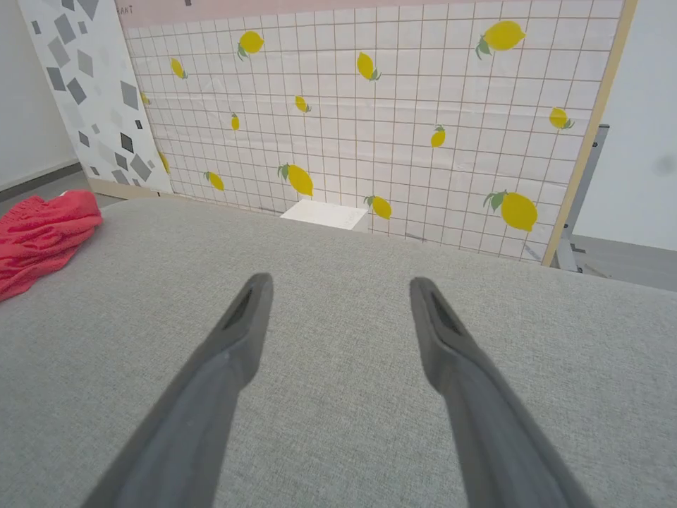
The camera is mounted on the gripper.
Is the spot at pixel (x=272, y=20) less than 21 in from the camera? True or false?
false
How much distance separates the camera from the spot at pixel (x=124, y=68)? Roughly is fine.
approx. 107 cm
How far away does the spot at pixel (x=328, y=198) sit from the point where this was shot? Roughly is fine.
approx. 102 cm
